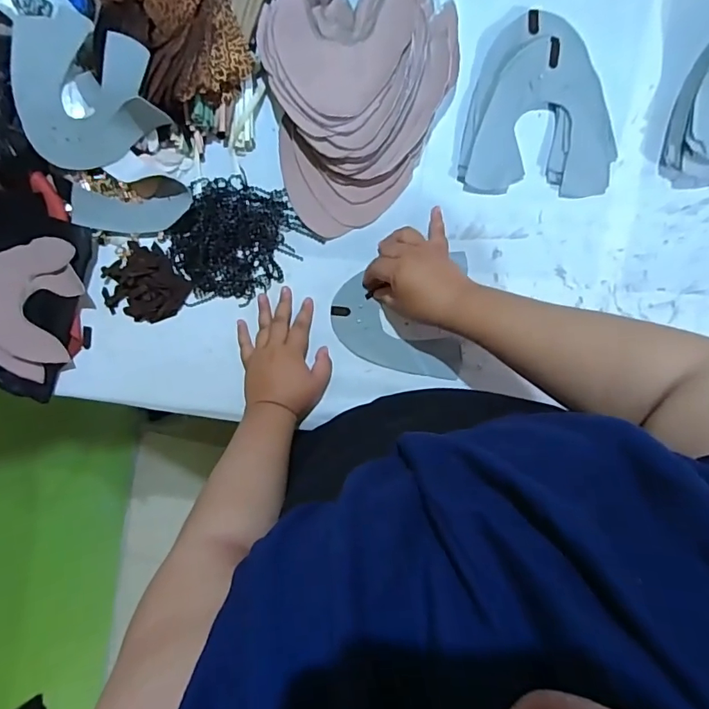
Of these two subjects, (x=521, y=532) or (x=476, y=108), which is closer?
(x=521, y=532)

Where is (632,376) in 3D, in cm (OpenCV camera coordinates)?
(21.2, 2.0, 40.7)

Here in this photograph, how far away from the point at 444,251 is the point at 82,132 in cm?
47.4

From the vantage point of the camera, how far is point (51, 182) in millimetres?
610

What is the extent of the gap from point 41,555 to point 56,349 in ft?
2.320

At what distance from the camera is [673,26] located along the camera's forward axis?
629mm

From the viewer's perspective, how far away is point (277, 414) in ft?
1.844

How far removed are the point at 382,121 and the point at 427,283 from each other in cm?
20.6

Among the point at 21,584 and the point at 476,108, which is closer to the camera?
the point at 476,108

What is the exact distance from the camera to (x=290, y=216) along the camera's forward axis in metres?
0.634

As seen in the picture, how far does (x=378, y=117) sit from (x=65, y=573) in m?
1.259

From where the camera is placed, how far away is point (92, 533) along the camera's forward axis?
4.010 feet

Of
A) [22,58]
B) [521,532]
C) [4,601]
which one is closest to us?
[521,532]

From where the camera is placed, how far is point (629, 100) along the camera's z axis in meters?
0.623

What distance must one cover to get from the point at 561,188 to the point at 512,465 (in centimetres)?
46.3

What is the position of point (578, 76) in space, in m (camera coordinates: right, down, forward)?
(0.250, -0.317, 0.619)

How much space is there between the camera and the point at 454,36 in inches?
24.10

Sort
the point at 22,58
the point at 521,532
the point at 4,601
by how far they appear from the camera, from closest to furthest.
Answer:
the point at 521,532 < the point at 22,58 < the point at 4,601

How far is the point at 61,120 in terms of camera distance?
574 millimetres

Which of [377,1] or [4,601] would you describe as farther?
[4,601]

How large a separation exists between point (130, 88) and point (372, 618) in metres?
0.658

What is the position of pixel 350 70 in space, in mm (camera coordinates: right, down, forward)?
(-12, -322, 579)

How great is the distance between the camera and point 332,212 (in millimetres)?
632
